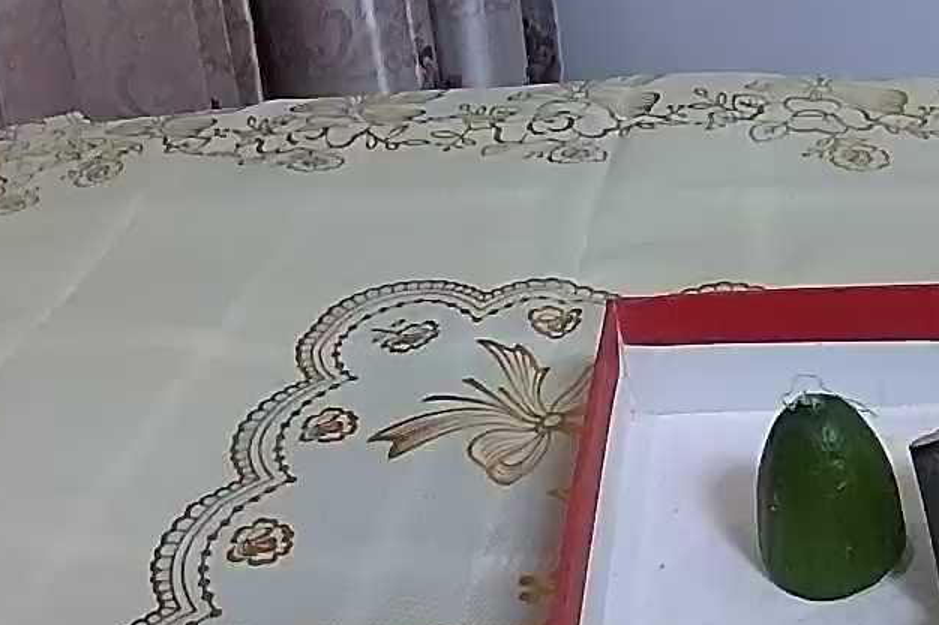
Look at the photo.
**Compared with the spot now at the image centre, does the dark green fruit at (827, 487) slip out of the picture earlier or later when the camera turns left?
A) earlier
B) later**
A) earlier

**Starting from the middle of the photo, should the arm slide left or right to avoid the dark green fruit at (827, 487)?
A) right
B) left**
B) left

